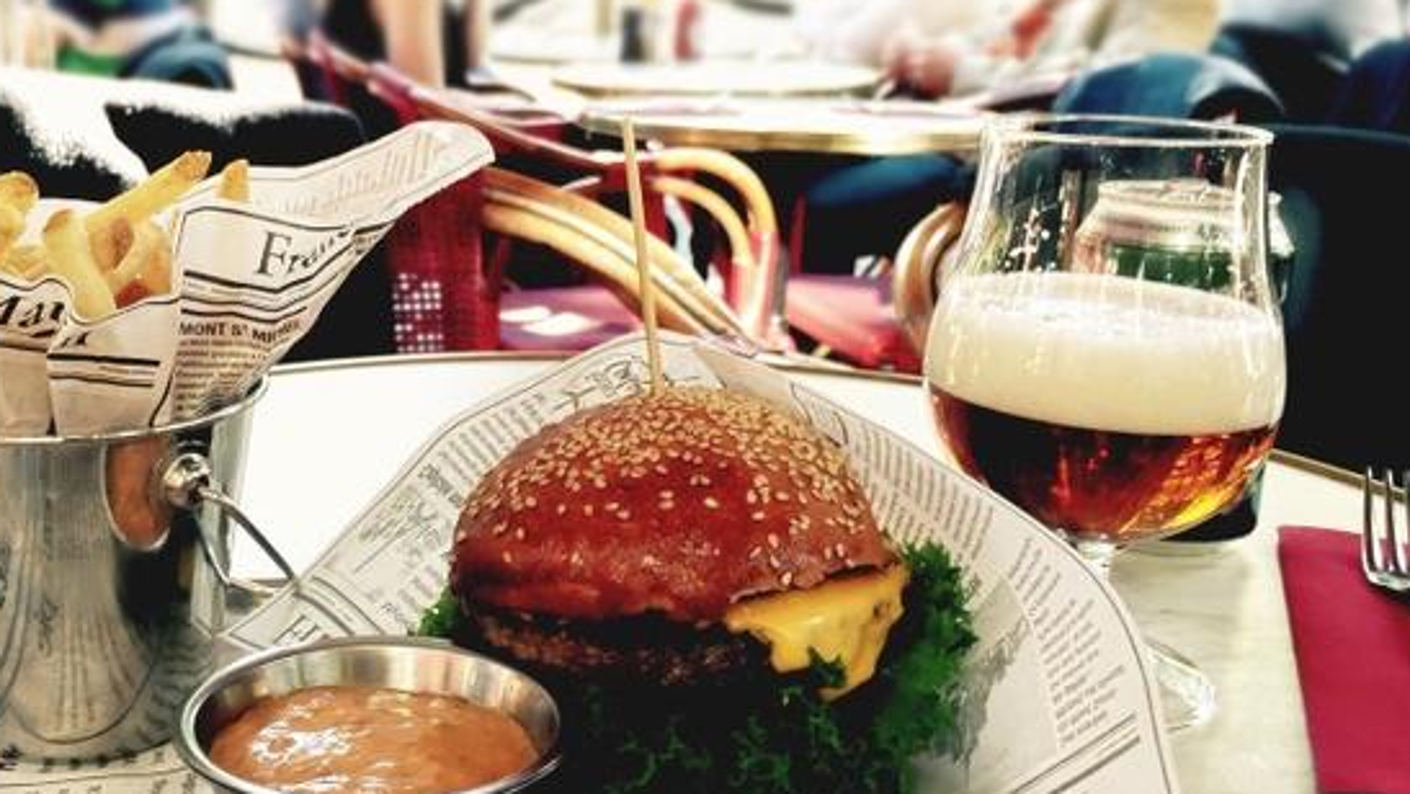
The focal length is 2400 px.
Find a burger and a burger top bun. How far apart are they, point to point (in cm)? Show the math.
Burger: at (712, 622), depth ≈ 55.6 cm
Burger top bun: at (663, 511), depth ≈ 56.8 cm
Difference across the image ≈ 2.7 cm
Depth difference = 56.8 − 55.6 = 1.2 cm
Straight-line distance = √(difference across the image² + depth difference²) = √(2.7² + 1.2²) = 3.0 cm
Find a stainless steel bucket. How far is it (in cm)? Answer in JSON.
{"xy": [76, 576], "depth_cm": 57.3}
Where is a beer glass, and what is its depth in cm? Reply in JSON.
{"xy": [1112, 333], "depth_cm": 64.0}
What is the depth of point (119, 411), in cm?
56.7
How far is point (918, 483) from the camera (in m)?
0.62
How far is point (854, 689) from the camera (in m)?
0.56
